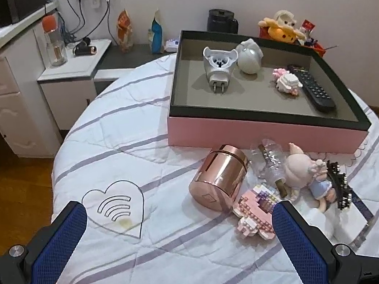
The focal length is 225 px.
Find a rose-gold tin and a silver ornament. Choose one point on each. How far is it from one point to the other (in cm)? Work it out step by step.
Rose-gold tin: pixel (219, 177), depth ≈ 19.7 cm
Silver ornament: pixel (249, 59), depth ≈ 35.8 cm
Gap in the image plane ≈ 19.2 cm
Depth gap = 35.8 - 19.7 = 16.1 cm
Straight-line distance = √(gap in the image plane² + depth gap²) = √(19.2² + 16.1²) = 25.1 cm
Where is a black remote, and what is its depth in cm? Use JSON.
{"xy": [311, 86], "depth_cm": 34.6}
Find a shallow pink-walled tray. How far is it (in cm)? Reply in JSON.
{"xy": [266, 131], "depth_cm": 24.7}
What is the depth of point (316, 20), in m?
1.019
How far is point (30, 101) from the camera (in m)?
0.882
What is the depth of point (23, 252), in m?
0.062
